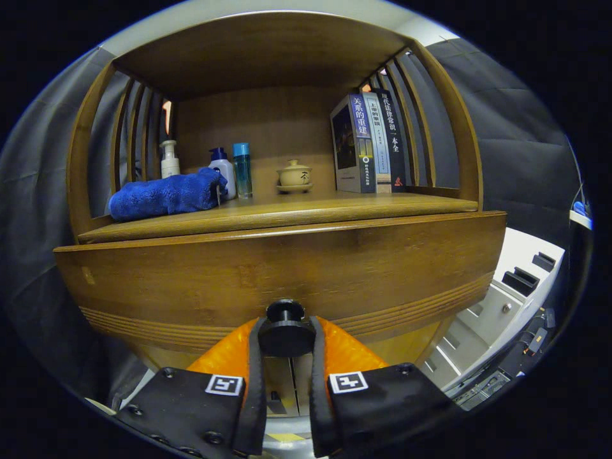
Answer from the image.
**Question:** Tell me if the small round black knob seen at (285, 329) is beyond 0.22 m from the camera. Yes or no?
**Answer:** No.

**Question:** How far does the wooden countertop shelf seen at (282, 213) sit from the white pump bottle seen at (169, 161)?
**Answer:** 0.398 m.

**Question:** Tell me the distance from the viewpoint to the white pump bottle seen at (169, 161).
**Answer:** 0.390 m.

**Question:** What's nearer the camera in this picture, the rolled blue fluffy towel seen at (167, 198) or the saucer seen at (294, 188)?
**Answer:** The rolled blue fluffy towel.

